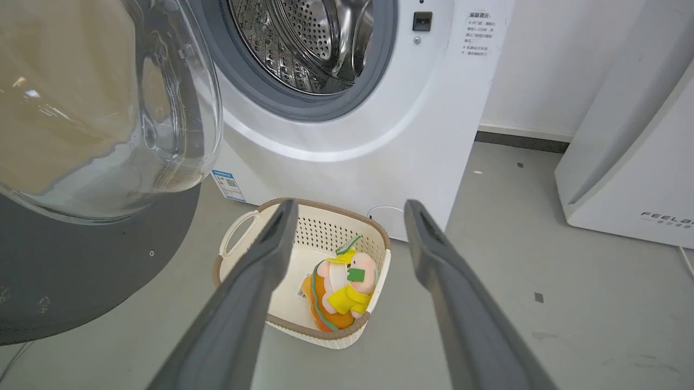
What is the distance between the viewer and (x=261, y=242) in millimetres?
87

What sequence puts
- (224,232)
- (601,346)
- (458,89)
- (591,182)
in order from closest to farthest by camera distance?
(458,89), (601,346), (591,182), (224,232)

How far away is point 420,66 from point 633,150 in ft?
1.495

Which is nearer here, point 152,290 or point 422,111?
point 422,111

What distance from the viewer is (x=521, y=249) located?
62.8cm

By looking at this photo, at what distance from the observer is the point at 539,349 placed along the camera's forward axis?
47.8cm

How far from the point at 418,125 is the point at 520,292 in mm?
433

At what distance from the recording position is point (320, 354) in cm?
49.9

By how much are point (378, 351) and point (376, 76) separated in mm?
482

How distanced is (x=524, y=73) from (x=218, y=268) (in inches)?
35.93

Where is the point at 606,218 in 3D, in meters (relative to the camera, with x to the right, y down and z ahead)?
(0.597, 0.062, 0.591)

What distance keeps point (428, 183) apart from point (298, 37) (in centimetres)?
58.3

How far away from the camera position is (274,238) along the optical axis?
0.089m

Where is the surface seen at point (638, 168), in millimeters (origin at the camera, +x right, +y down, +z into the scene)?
(558, -43, 486)

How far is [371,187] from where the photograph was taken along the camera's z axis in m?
0.536

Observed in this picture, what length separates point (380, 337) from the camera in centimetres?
51.5

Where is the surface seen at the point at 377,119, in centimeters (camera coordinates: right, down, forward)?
(5.3, -12.0, 45.0)

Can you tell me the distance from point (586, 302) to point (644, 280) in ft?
0.520

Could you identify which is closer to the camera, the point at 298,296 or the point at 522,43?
the point at 298,296

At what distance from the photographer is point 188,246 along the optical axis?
2.307ft

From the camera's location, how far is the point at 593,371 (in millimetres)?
443

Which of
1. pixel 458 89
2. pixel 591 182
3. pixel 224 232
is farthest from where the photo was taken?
pixel 224 232
